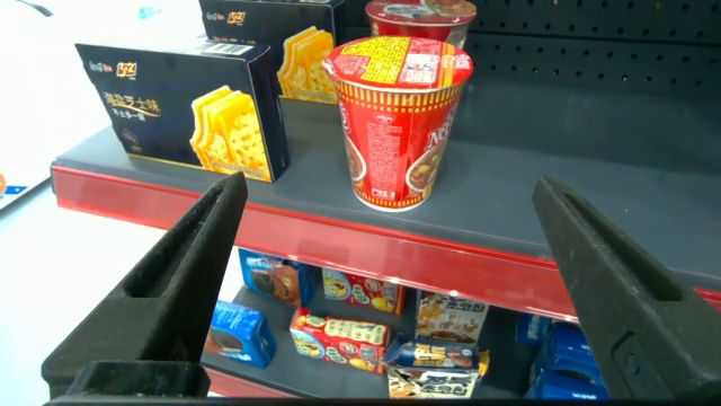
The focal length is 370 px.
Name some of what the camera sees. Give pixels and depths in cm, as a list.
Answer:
- red paper noodle cup (397, 118): 21.2 cm

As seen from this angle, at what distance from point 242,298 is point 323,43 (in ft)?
1.57

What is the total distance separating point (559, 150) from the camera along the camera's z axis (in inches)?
12.82

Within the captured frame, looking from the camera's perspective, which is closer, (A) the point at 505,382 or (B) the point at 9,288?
(A) the point at 505,382

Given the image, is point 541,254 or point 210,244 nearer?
point 210,244

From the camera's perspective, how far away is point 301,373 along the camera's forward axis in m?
0.56

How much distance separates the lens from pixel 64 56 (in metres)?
1.77

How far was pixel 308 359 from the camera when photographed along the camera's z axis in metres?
0.58

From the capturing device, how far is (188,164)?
0.31 m

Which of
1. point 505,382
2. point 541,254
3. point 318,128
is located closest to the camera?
point 541,254

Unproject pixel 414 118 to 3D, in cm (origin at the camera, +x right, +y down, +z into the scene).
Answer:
(3.1, -5.0, 21.2)

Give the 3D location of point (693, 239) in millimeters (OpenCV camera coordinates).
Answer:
(223, 23, 244)

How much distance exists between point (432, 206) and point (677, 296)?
19.6cm

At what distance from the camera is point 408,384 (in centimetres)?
44.2

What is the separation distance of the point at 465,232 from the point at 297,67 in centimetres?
25.0

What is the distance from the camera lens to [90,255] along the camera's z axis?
1.47 m

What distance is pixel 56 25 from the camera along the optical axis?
1.70 m

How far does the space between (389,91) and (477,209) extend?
11.6cm
